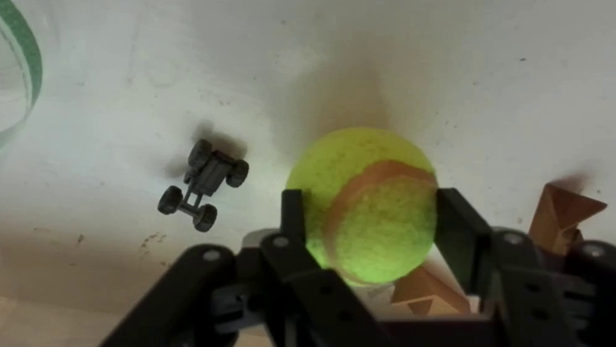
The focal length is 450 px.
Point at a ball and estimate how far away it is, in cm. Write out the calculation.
Position in the image: (362, 174)
Edges: (343, 129), (394, 280)
Span in pixels = sqrt((394 - 343)^2 + (280 - 129)^2) = 159 px
True span: about 5.8 cm
Depth = focal length * true span / span in pixels = 450 * 5.8 / 159 = 16.4 cm
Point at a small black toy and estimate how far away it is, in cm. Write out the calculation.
Position in the image: (214, 167)
Edges: (187, 213), (225, 153)
Span in pixels = sqrt((225 - 187)^2 + (213 - 153)^2) = 71 px
True span: about 3.2 cm
Depth = focal length * true span / span in pixels = 450 * 3.2 / 71 = 20.3 cm
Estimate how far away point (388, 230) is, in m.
0.155
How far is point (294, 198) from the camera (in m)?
0.153
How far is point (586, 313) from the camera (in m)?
0.115
